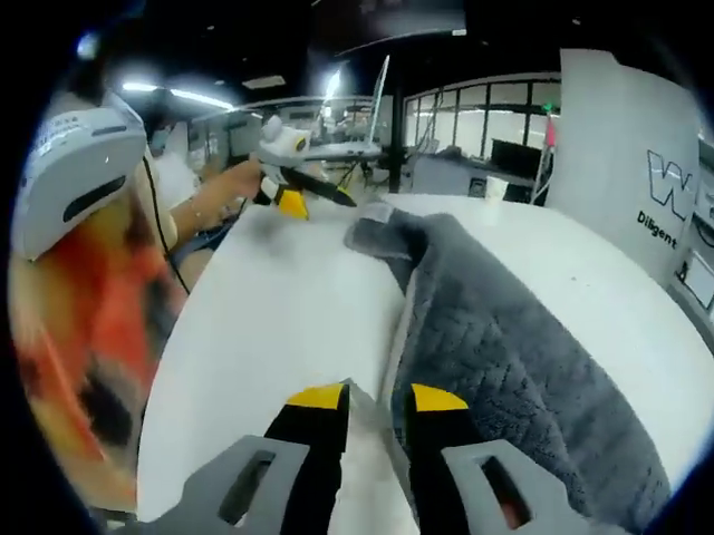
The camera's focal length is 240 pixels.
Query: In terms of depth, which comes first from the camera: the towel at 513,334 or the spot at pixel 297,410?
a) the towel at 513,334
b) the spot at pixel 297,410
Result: b
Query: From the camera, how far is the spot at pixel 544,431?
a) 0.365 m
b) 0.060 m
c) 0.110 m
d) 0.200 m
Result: c
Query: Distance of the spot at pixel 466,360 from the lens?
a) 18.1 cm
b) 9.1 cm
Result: a
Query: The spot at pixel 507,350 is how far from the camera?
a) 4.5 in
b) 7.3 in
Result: b
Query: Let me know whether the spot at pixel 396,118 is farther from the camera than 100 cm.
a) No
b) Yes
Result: a
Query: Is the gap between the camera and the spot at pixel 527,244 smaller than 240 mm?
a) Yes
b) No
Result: b
